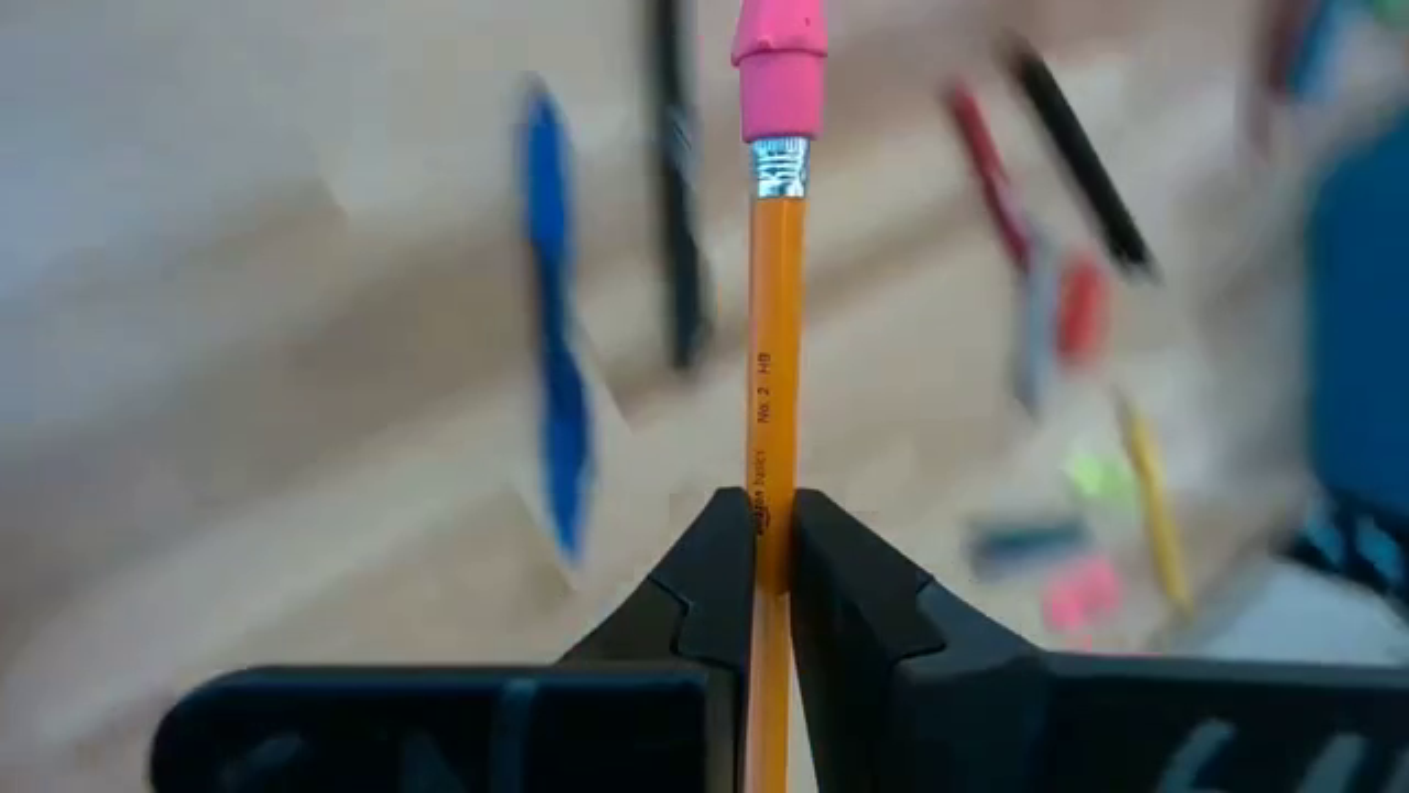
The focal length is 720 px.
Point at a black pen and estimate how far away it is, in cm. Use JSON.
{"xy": [687, 316], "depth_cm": 23.7}
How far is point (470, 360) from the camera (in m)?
0.206
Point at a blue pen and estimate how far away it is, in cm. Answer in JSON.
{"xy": [544, 139], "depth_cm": 20.2}
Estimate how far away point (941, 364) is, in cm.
30.1
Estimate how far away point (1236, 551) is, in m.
0.480
